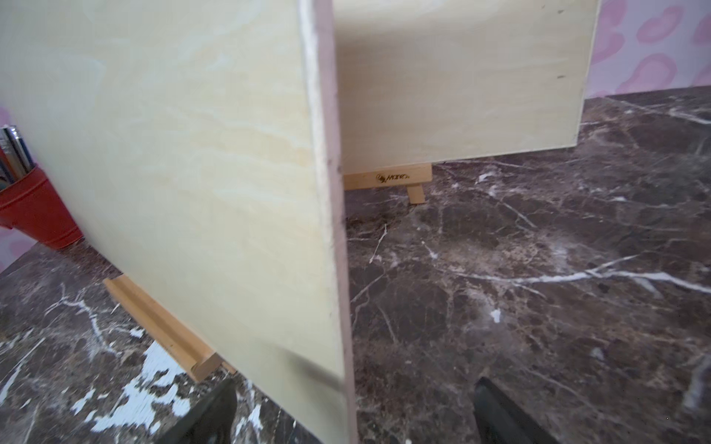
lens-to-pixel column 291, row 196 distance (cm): 7.3
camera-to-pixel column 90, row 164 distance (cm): 18.0
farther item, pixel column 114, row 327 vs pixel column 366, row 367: pixel column 114, row 327
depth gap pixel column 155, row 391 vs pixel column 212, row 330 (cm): 6.4
